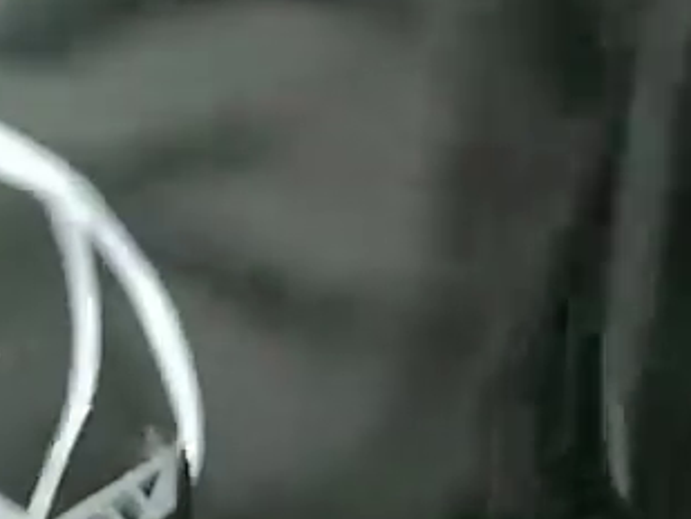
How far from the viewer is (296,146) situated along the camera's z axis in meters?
0.145

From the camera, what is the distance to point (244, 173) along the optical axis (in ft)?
0.476

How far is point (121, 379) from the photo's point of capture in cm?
14.8

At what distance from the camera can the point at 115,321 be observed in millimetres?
148

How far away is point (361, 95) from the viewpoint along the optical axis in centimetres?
14.5

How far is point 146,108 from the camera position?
14.4 cm

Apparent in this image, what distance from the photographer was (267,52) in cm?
14.4

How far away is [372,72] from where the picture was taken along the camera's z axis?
0.144 m
